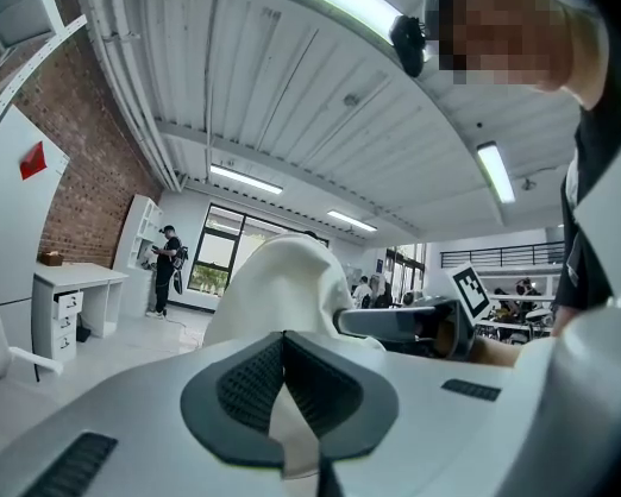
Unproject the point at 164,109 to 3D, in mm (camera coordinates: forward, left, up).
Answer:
(1456, 1752, 1778)

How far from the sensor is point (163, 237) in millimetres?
2801

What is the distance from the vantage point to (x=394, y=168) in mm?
2287

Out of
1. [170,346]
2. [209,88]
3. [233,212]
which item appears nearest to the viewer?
[209,88]

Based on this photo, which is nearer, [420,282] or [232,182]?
[232,182]

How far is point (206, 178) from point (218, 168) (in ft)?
4.606

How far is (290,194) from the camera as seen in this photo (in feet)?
11.720

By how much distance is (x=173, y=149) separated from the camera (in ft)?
7.378

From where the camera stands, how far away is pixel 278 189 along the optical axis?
2.695 m

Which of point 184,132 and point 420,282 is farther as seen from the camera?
point 420,282

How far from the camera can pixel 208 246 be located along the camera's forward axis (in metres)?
3.638

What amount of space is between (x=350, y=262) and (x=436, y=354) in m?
5.023

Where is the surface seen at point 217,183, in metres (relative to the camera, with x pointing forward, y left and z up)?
(3.428, 1.987, 1.425)

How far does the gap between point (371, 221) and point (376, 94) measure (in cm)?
287.8

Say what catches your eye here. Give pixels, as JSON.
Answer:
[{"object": "cushion", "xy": [277, 287]}]

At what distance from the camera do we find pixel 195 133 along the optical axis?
6.033 ft

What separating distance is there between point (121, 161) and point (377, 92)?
2.944 meters

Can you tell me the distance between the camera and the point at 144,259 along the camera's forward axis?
2.314m
